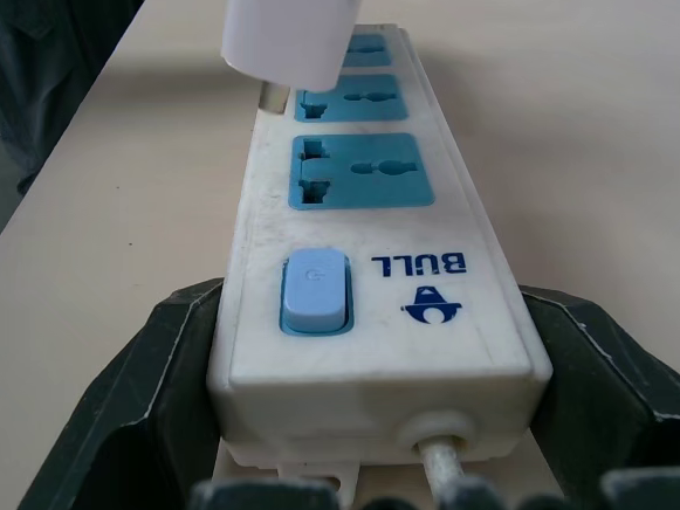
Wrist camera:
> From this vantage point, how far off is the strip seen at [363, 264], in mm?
It's roughly 84 millimetres from the lens.
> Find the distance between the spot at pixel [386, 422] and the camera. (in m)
I'd say 0.076 metres.
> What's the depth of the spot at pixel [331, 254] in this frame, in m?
Around 0.083 metres.
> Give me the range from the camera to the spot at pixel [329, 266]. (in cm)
I'd say 8.0 centimetres.
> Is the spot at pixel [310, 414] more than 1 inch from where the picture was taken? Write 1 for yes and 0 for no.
1
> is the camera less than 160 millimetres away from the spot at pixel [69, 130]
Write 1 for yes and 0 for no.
0
